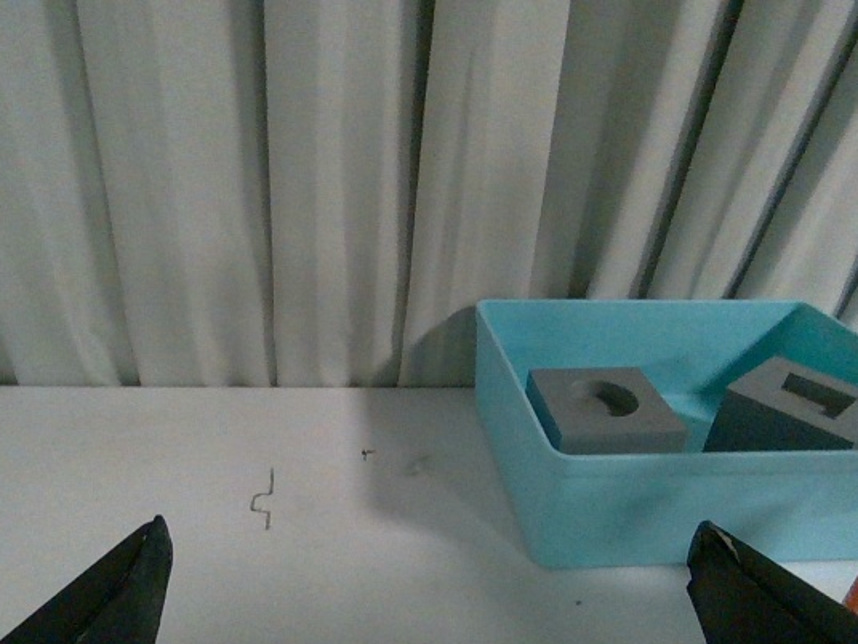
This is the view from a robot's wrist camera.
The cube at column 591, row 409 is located 40.9 centimeters from the end effector's fingertips.
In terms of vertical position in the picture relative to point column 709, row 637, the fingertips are further up.
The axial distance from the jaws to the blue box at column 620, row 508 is 23.6 centimeters.
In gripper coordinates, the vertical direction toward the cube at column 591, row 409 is down.
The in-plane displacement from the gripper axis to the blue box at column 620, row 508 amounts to 15.8 centimeters right and 19.6 centimeters down.
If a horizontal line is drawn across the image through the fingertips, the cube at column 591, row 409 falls above it.
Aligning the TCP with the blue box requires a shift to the right.
